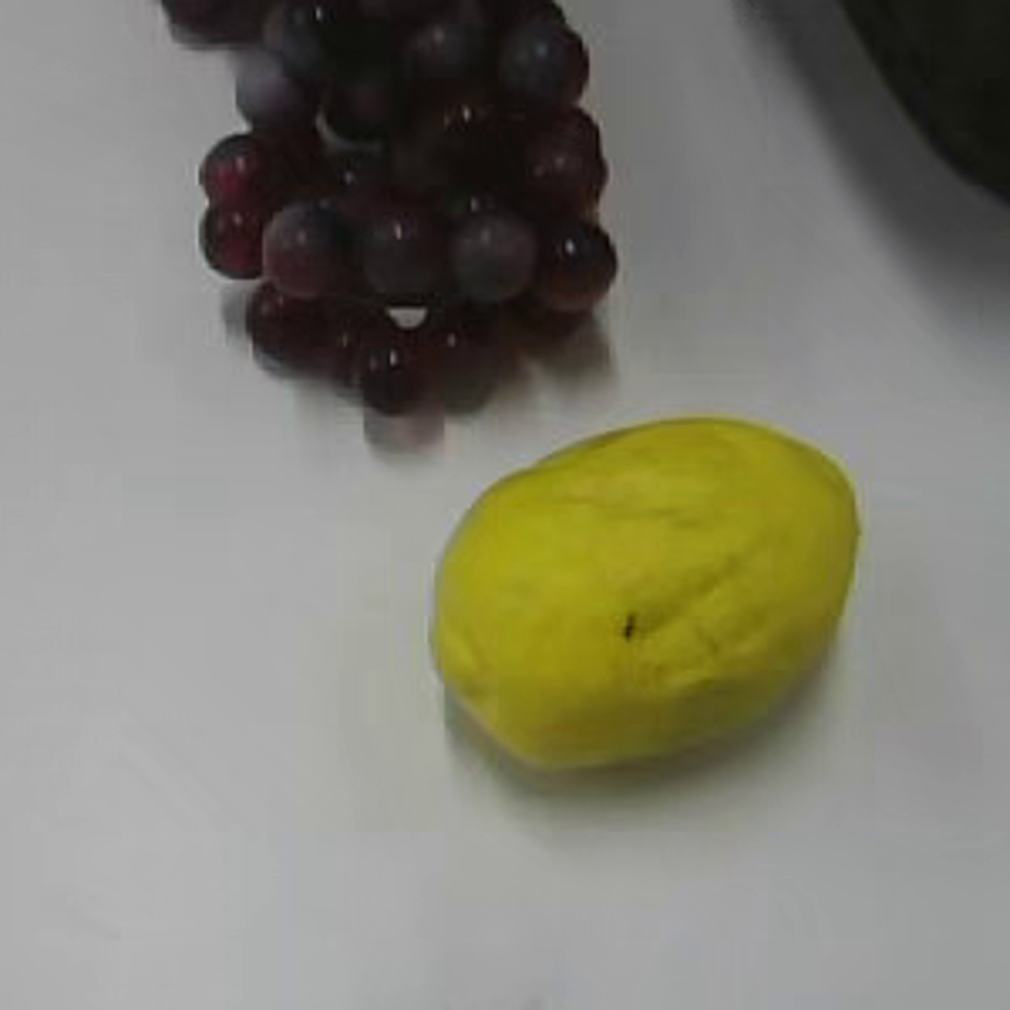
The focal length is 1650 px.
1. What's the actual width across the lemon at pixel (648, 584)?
That'd be about 0.072 m.
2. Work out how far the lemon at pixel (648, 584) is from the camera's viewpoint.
Around 0.263 m.
